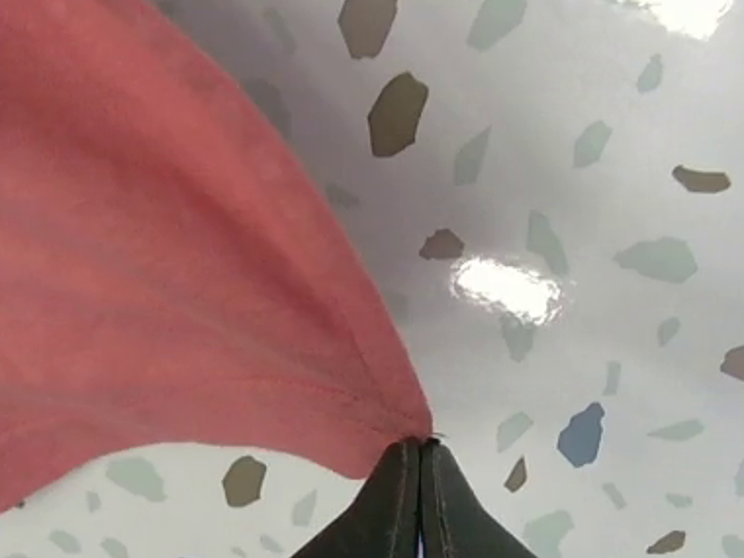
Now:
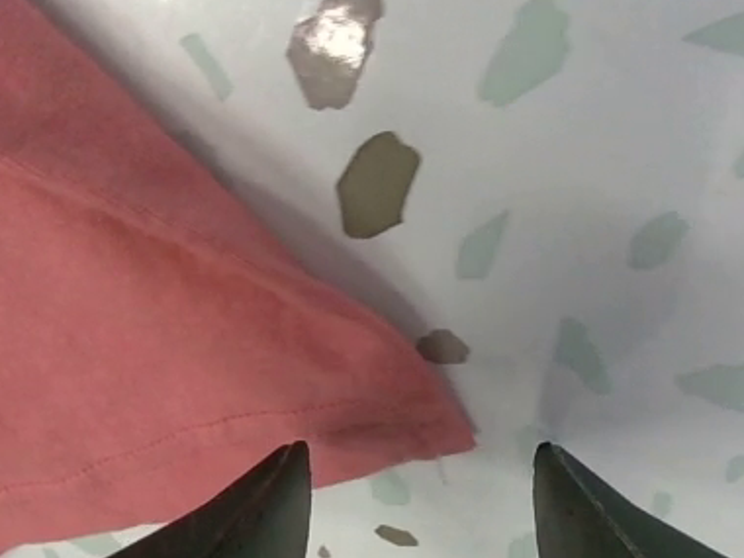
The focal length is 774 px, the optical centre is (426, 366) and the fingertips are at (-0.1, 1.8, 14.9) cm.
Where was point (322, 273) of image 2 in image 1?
[355, 187]
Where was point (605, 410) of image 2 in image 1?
[567, 289]
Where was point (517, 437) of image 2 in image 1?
[503, 323]
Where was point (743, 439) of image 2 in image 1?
[666, 305]
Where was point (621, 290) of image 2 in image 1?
[570, 185]
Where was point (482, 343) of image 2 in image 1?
[473, 238]
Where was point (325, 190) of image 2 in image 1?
[360, 120]
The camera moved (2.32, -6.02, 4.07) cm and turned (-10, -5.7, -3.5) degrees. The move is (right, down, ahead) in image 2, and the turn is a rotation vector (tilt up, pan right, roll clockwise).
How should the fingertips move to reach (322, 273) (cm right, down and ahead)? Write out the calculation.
Match in image 1: (355, 187)
Lens distortion: small
Corrected for the turn = (355, 187) rotated by (10, 5.7, 3.5) degrees = (446, 36)
Disparity in y = 36 - 273 = -237 px
Pixels from centre = 36 - 366 = -330 px
Depth = (focal length * move down - pixels from centre * move ahead) / disparity = (774 * (-6.02) - (-330) * 4.07) / (-237) = (-4659.48 - (-1343.1)) / (-237) = -3316.38 / (-237) = 14.0 cm
Right of the camera = (x - centre x) * depth / focal length = (322 - 426) * 14.0 / 774 = -1.9 cm
Down from the camera = (y - centre y) * depth / focal length = (273 - 366) * 14.0 / 774 = -1.7 cm
From the fingertips = (right, down, depth) - fingertips = (-1.9, -1.7, 14.0) - (-0.1, 1.8, 14.9) = (-1.8, -3.5, -0.9) cm
If I closed now, would that point be between the fingertips? no
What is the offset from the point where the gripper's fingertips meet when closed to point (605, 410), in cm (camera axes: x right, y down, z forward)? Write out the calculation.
Match in image 1: (567, 289)
Lens distortion: small
Corrected for the turn = (567, 289) rotated by (10, 5.7, 3.5) degrees = (664, 157)
Disparity in y = 157 - 410 = -253 px
Pixels from centre = 157 - 366 = -209 px
Depth = (focal length * move down - pixels from centre * move ahead) / disparity = (774 * (-6.02) - (-209) * 4.07) / (-253) = (-4659.48 - (-850.63)) / (-253) = -3808.85 / (-253) = 15.1 cm
Right of the camera = (x - centre x) * depth / focal length = (605 - 426) * 15.1 / 774 = 3.5 cm
Down from the camera = (y - centre y) * depth / focal length = (410 - 366) * 15.1 / 774 = 0.9 cm
From the fingertips = (right, down, depth) - fingertips = (3.5, 0.9, 15.1) - (-0.1, 1.8, 14.9) = (3.6, -0.9, 0.2) cm
If I closed now, would that point be between the fingertips? maybe
